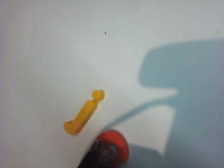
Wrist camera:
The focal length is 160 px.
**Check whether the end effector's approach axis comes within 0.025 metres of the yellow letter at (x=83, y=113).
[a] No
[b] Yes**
b

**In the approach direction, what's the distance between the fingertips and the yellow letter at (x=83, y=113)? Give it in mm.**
22 millimetres

